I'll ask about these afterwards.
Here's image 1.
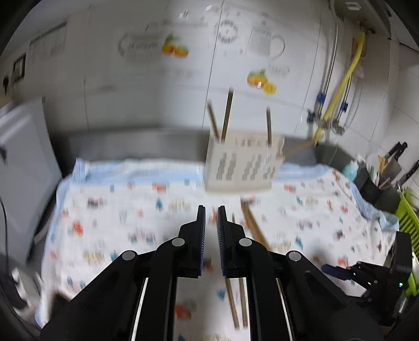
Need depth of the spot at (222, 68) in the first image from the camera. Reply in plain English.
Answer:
0.35 m from the camera.
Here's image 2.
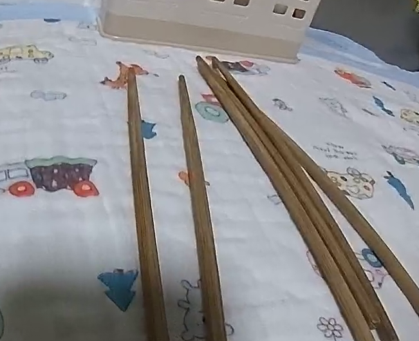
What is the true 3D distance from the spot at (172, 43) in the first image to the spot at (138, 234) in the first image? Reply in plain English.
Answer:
I'd say 0.42 m.
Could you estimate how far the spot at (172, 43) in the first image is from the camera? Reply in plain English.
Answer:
0.28 m or so.
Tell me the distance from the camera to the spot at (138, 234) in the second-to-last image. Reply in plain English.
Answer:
Somewhere near 0.27 m.
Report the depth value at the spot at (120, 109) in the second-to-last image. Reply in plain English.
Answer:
Depth: 0.34 m.
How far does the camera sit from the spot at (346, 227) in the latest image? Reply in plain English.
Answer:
Roughly 0.21 m from the viewpoint.
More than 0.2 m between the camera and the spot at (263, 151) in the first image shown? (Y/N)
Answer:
Y.
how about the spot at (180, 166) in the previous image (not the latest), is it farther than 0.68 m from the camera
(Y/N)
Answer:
N.
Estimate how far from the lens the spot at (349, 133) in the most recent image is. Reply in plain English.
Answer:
I'd say 0.30 m.
